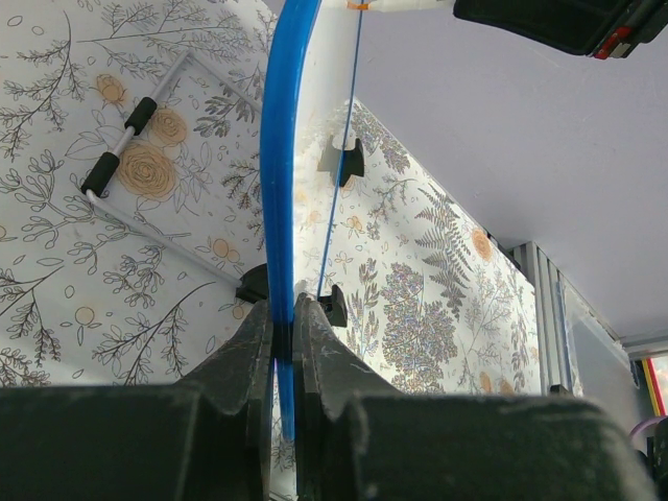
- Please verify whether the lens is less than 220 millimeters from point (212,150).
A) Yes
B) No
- B
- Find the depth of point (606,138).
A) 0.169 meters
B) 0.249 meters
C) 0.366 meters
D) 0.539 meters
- D
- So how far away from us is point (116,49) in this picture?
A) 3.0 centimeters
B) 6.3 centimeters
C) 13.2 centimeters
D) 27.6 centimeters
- D
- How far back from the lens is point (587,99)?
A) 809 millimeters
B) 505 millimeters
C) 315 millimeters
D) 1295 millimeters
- B
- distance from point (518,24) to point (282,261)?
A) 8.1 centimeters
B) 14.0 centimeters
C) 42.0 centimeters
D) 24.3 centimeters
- D
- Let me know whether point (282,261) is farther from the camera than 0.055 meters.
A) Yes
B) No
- A
